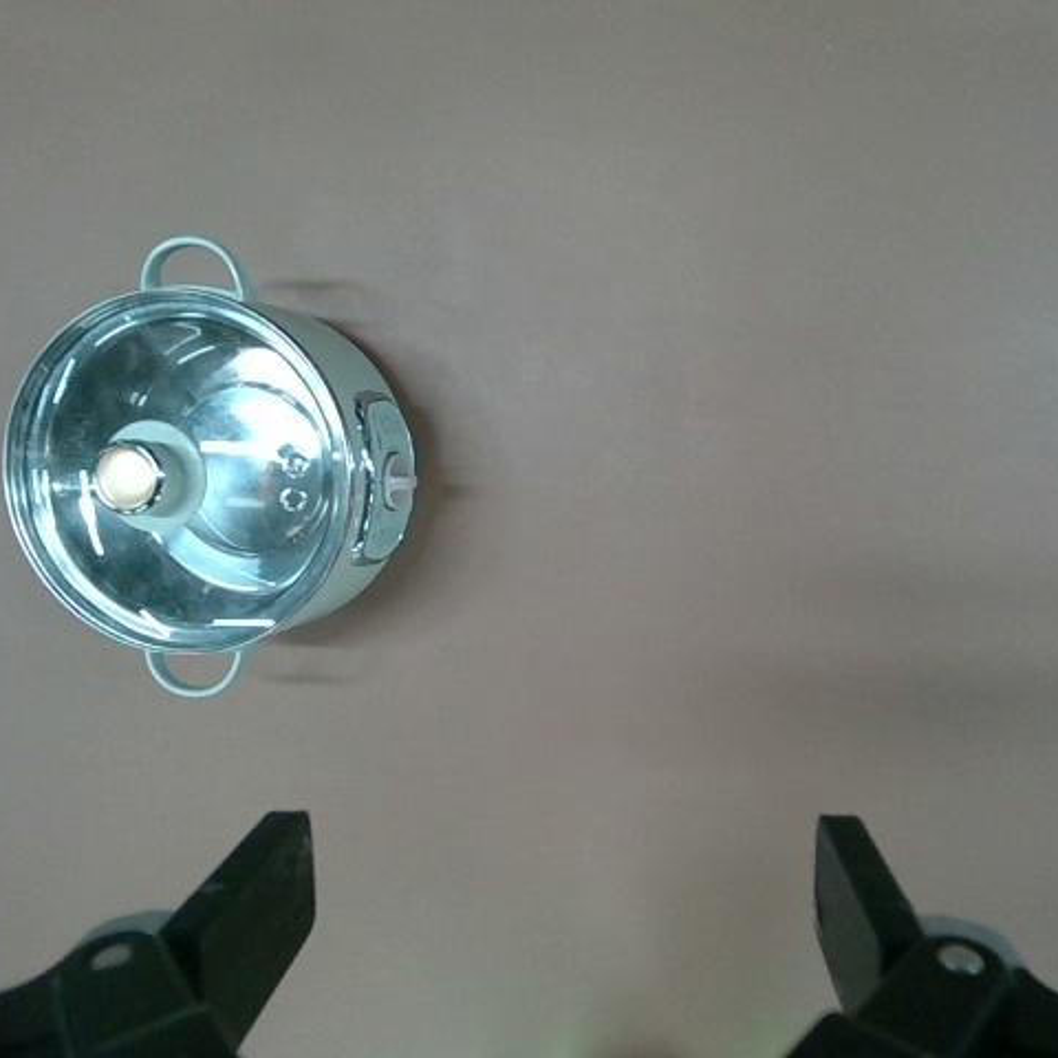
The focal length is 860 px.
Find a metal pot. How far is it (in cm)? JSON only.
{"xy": [217, 545], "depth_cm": 65.2}
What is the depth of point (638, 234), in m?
0.653
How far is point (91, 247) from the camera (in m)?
0.686
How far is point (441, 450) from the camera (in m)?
0.681
